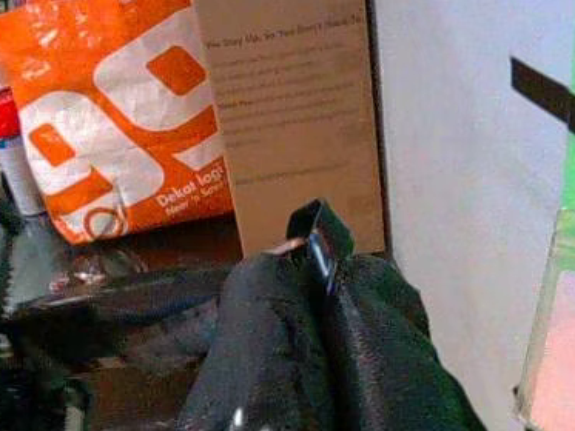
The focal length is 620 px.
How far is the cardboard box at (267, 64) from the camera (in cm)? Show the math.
Actual size ~ 15.3 cm
Edges: (210, 69), (368, 56)
Size in the image = sqrt((368 - 210)**2 + (69 - 56)**2) = 159 px
Distance = focal length * actual size / size in the image = 620 * 15.3 / 159 = 59.7 cm
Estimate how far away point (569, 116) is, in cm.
27.0
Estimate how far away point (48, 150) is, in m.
0.79
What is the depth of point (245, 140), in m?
0.63
